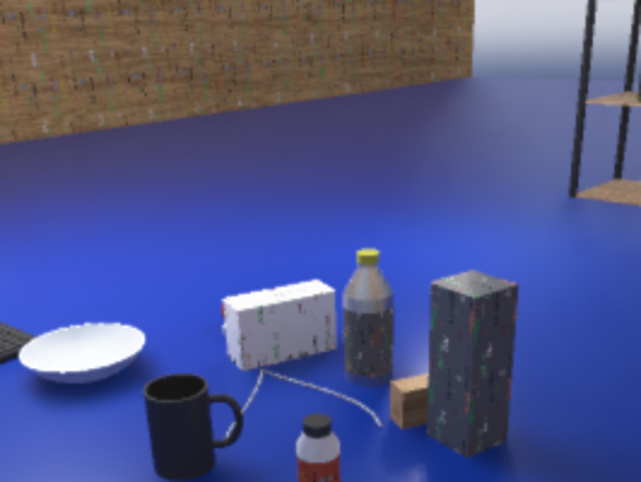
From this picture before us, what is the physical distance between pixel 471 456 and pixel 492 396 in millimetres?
76

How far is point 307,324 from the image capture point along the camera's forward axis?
3.801 ft

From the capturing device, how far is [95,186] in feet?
8.26

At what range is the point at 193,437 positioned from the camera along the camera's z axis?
83.6 centimetres

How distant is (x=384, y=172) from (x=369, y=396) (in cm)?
159.8

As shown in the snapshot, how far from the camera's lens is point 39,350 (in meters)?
1.16

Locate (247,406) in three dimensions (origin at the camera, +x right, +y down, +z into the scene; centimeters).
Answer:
(-9.9, 22.2, 101.1)

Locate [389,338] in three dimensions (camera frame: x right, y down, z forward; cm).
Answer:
(9.4, 13.6, 105.7)

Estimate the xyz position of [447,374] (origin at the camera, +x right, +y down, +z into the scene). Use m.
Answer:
(0.145, 0.155, 0.878)

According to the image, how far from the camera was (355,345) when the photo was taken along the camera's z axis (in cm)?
105.3

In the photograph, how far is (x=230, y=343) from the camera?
1.16m

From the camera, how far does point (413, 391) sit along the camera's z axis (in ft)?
3.07

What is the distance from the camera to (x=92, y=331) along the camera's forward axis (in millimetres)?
1215

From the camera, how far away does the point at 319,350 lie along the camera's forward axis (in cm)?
117.9
